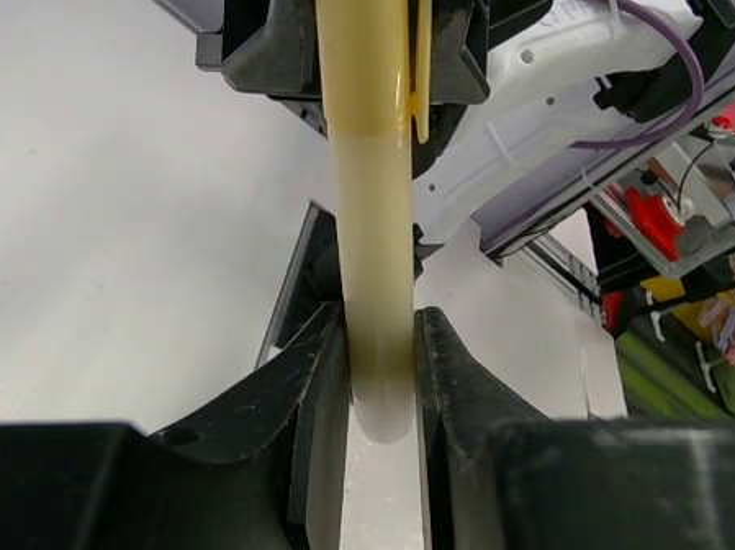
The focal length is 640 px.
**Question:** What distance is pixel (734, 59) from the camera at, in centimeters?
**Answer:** Depth: 72.1 cm.

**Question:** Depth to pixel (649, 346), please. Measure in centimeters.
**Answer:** That's 333.5 cm.

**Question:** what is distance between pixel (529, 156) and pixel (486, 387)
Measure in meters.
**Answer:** roughly 0.430 m

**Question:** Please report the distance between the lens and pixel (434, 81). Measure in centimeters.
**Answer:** Maybe 15.4 cm.

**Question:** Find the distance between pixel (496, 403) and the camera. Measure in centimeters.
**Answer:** Approximately 8.6 cm.

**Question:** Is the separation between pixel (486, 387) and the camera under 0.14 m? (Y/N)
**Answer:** Y

